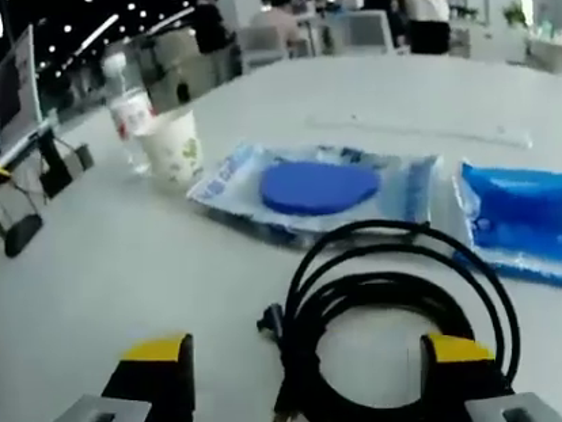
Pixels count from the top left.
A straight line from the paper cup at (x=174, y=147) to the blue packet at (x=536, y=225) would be 321 mm long.
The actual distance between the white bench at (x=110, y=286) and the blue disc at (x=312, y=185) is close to 197 mm.
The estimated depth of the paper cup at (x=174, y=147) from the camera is 275 mm.
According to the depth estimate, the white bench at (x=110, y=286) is 213 mm from the camera.
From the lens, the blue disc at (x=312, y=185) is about 237 mm away.
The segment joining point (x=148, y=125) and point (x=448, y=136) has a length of 353 mm.
